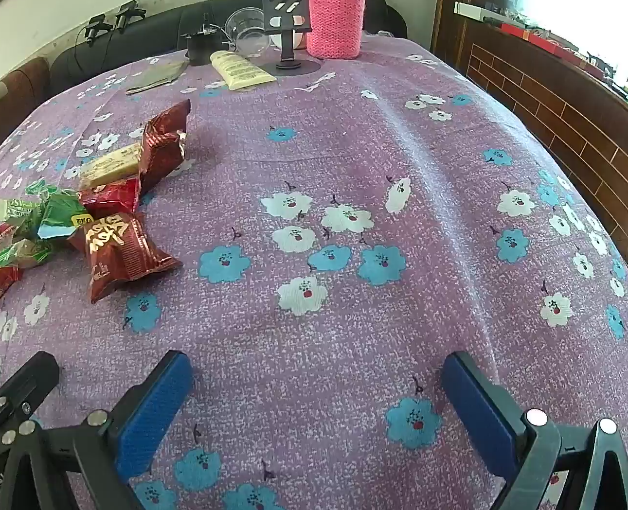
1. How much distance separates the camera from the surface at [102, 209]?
15.6 cm.
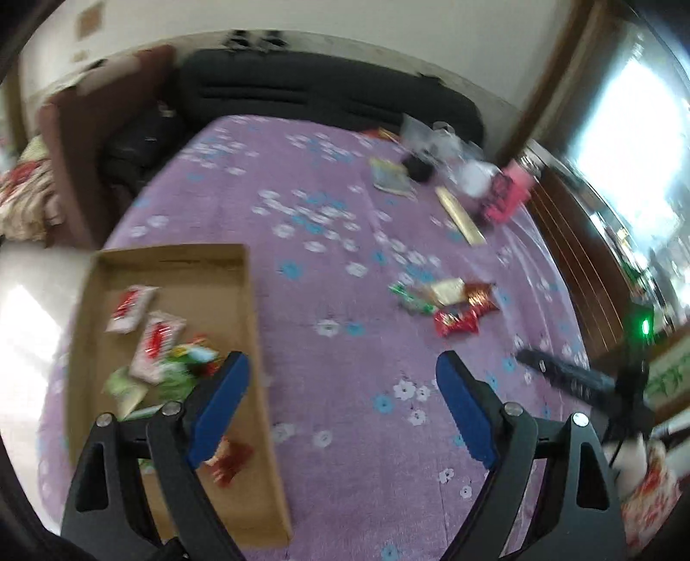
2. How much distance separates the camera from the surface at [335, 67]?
102.8 cm.
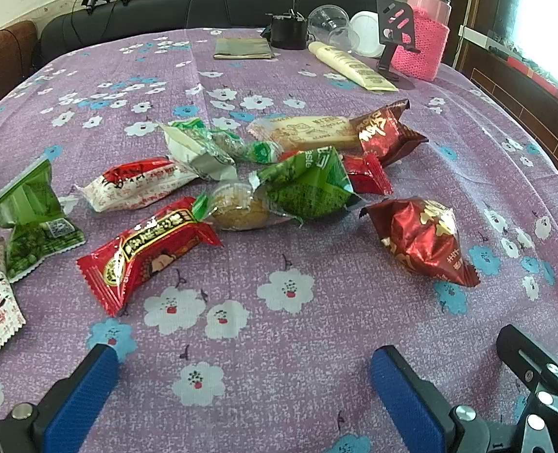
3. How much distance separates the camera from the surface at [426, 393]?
7.1 cm.
